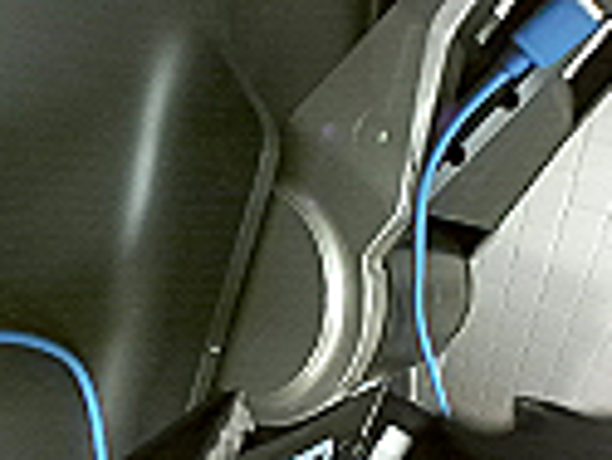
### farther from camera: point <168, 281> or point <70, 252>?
Point <168, 281> is further away.

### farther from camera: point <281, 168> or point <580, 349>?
Point <580, 349> is further away.

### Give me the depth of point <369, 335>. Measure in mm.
Somewhere near 186 mm.

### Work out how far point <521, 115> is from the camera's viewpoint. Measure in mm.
It's 187 mm away.

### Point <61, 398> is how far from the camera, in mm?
Close to 184 mm.

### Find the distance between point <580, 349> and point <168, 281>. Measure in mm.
My estimate is 1218 mm.

